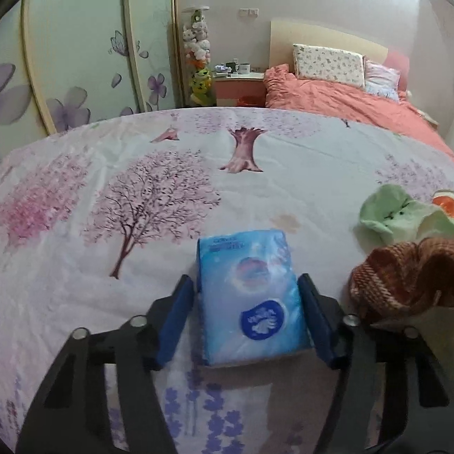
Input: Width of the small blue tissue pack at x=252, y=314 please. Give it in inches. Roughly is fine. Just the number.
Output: 2
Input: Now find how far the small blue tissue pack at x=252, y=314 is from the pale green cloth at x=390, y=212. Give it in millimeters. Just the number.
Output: 147
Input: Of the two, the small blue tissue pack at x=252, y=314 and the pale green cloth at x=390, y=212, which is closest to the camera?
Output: small blue tissue pack
